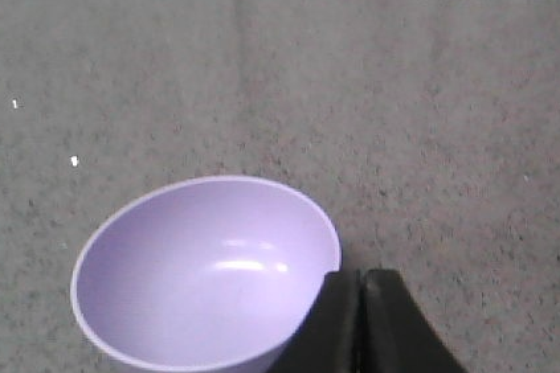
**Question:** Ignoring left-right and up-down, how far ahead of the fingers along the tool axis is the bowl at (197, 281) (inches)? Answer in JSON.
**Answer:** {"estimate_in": 9}

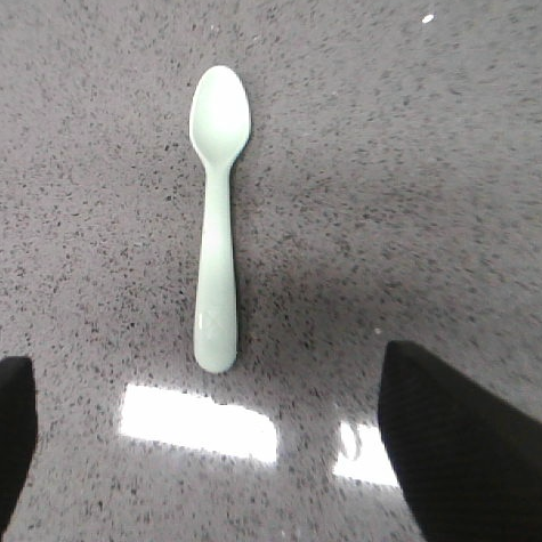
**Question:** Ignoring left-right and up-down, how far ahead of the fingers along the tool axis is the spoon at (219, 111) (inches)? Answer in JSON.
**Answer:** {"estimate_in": 8}

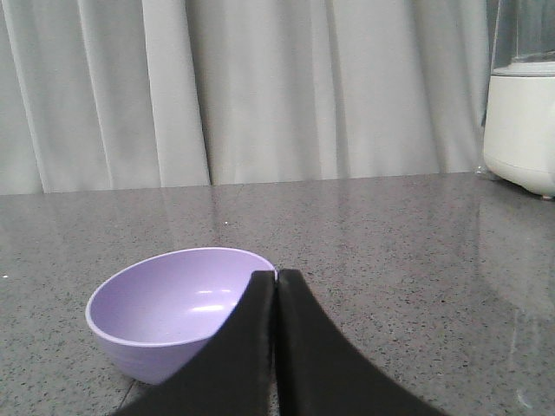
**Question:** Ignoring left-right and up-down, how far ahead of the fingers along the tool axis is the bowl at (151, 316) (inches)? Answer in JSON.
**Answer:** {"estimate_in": 7}

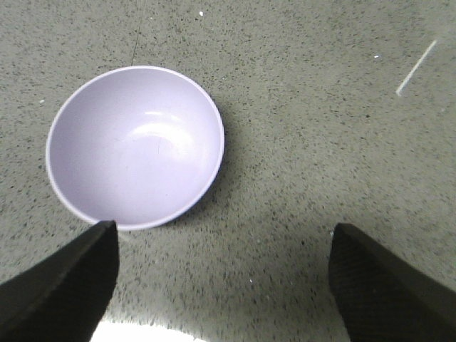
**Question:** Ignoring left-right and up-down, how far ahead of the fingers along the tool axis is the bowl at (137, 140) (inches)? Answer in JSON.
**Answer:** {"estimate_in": 8}

